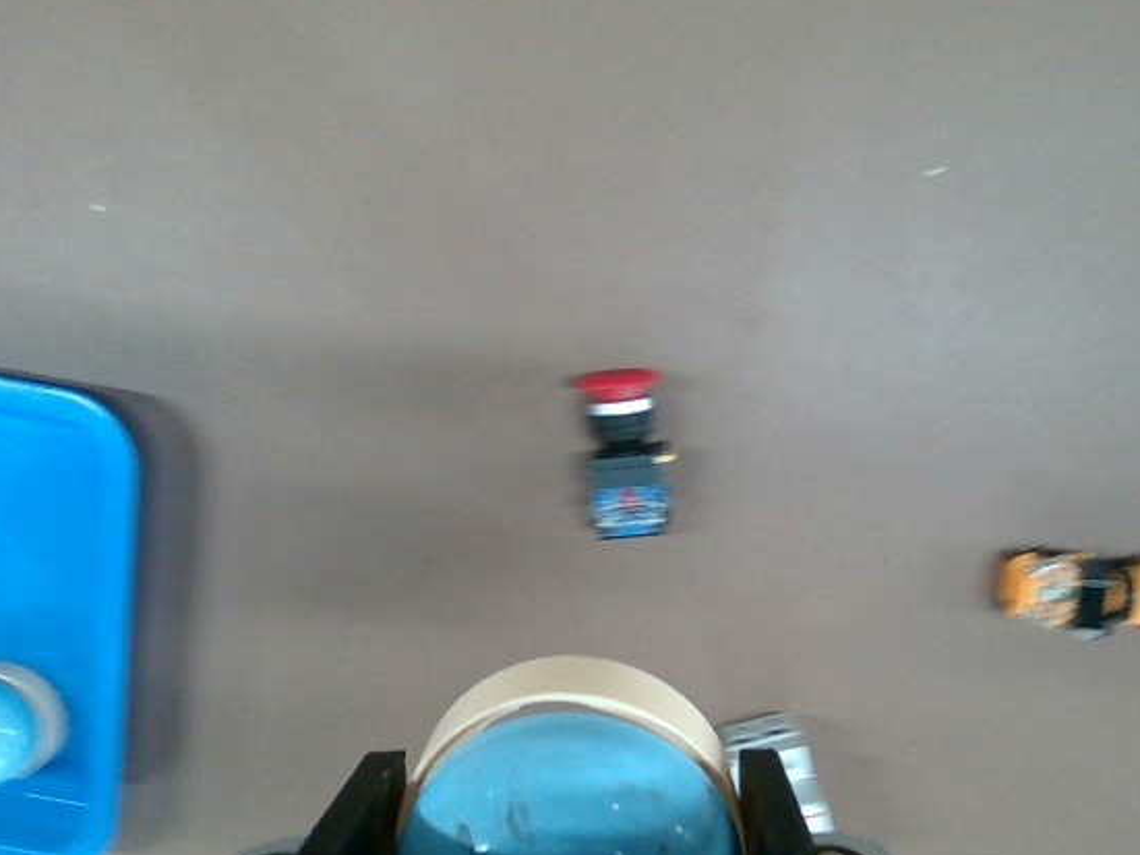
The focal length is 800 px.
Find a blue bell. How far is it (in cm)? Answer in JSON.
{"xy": [570, 851], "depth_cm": 11.8}
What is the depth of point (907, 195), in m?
0.373
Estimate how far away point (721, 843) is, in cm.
12.6
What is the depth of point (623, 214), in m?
0.381
